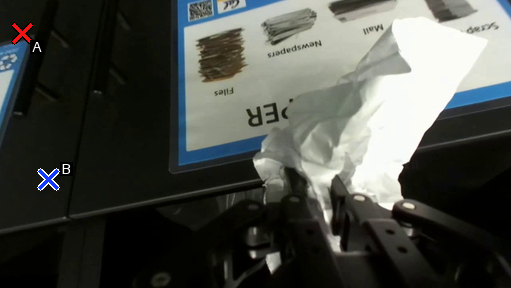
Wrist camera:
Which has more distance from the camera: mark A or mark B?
Mark A
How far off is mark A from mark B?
22.7cm
